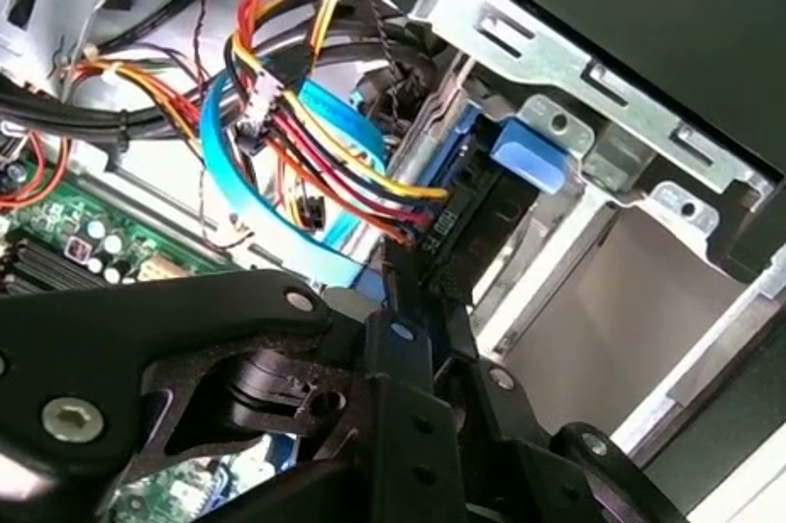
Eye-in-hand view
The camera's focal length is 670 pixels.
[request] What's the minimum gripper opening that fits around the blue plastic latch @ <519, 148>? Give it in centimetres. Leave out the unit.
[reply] 1.0
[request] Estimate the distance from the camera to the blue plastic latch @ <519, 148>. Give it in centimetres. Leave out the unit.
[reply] 14.3
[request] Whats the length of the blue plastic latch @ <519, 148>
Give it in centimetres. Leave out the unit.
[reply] 1.7
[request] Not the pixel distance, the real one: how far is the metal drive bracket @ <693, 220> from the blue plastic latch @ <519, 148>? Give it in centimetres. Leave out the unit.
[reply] 4.4
